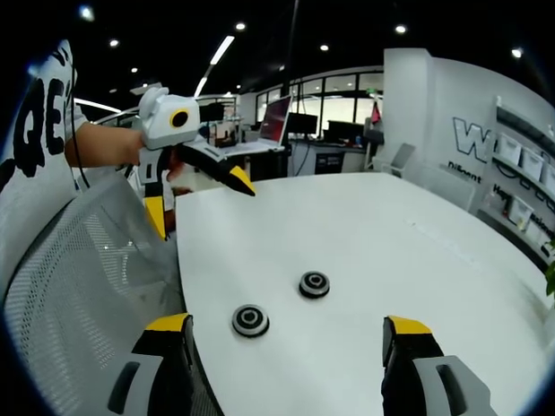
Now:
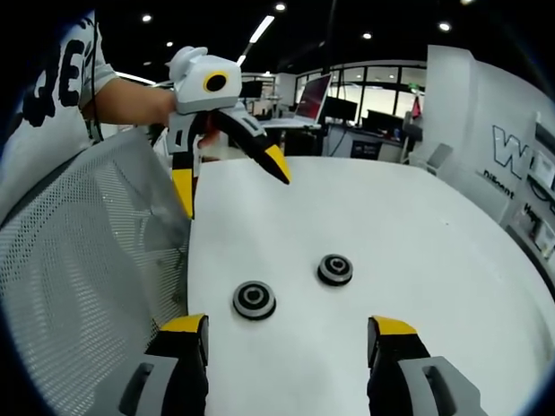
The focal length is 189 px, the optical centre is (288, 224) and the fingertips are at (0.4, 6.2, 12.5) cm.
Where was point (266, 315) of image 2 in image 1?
[261, 332]
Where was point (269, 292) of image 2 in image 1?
[262, 313]
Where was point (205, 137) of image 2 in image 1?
[172, 171]
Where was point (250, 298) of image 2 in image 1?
[247, 319]
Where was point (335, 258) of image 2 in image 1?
[313, 275]
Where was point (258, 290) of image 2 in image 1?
[253, 311]
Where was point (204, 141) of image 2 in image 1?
[172, 174]
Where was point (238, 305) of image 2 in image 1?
[236, 326]
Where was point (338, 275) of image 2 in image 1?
[317, 289]
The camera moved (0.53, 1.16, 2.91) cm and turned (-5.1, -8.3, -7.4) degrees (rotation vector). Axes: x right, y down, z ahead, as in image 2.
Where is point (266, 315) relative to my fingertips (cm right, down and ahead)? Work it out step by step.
Match in image 1: (261, 332)
Lens distortion: too large to triangulate
Depth ≈ 17.0 cm
Right of the camera ≈ -2.2 cm
Down from the camera ≈ 8.8 cm
From the fingertips = (right, down, depth) - fingertips = (-2.2, 8.8, 17.0) - (0.4, 6.2, 12.5) = (-2.6, 2.6, 4.5) cm
Would closing now pinch that exact spot? no
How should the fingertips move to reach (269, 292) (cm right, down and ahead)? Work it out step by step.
Match in image 1: (262, 313)
Lens distortion: too large to triangulate
Depth ≈ 18.3 cm
Right of the camera ≈ -1.9 cm
Down from the camera ≈ 6.9 cm
From the fingertips = (right, down, depth) - fingertips = (-1.9, 6.9, 18.3) - (0.4, 6.2, 12.5) = (-2.3, 0.7, 5.8) cm
Would closing now pinch that exact spot? no
